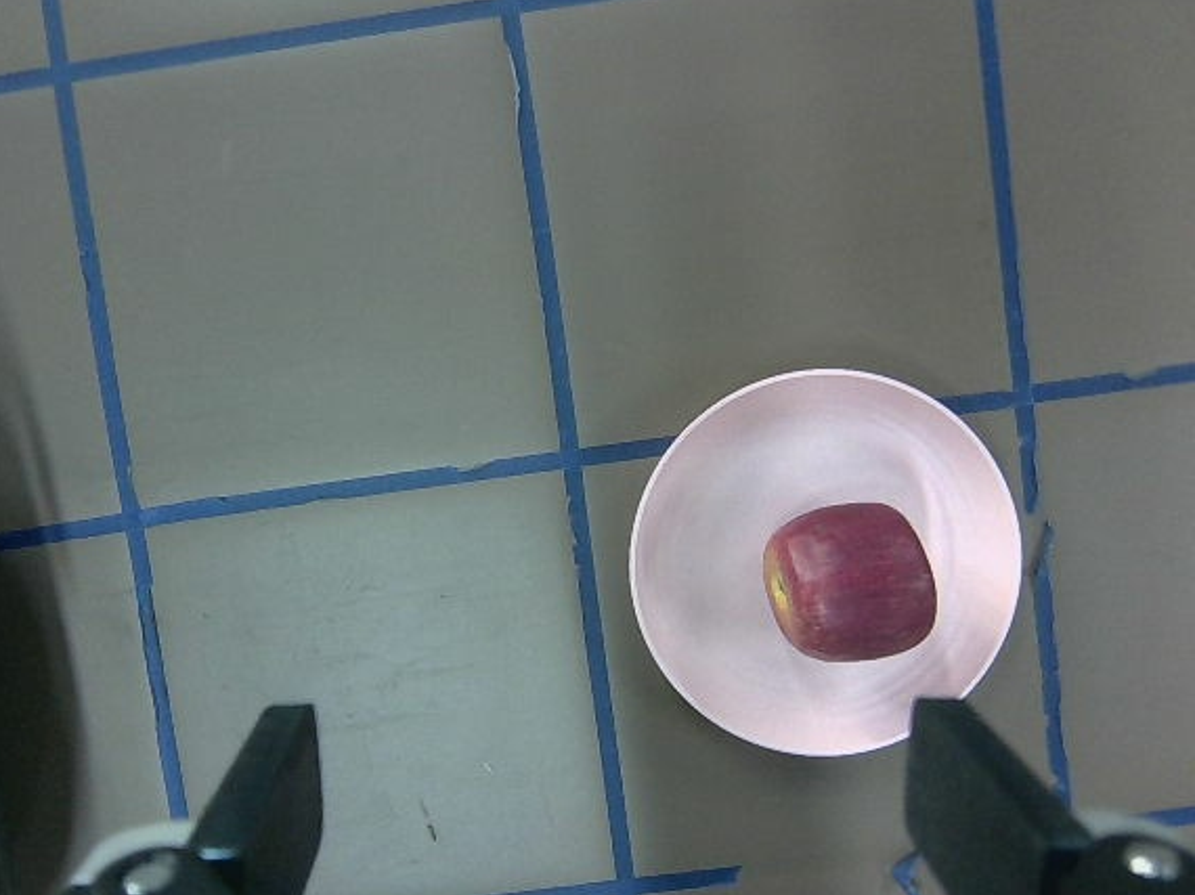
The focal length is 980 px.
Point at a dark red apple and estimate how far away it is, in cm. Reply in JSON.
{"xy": [854, 583], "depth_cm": 44.3}
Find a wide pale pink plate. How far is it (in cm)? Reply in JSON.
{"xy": [724, 621], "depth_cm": 51.8}
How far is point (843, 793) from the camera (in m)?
0.530
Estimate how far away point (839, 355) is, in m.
0.515
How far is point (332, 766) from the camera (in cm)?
53.5
